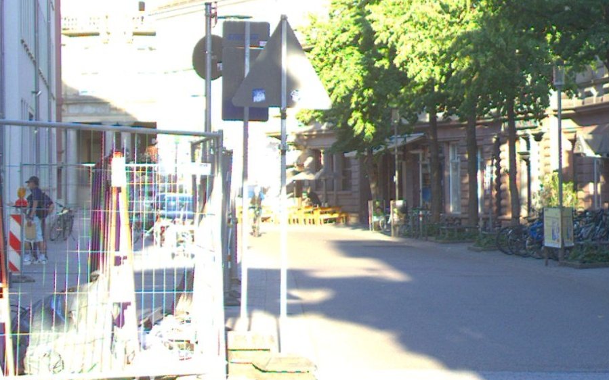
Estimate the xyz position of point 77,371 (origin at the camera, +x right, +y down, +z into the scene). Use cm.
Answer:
(-167, 133, 1723)

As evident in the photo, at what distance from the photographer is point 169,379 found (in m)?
18.8

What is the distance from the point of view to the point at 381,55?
253 ft

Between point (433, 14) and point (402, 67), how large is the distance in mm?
14413

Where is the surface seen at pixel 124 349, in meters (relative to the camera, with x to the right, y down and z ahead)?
(-1.34, 1.18, 17.41)

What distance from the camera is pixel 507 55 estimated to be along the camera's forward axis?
60.8 m

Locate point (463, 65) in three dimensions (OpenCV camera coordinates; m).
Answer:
(4.29, -3.35, 62.81)

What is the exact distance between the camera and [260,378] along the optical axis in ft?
62.2

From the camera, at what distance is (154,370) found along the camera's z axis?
679 inches

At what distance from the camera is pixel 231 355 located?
17827 mm

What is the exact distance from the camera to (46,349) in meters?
17.6

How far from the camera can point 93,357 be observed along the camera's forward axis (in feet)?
57.4

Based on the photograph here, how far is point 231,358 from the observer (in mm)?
17800
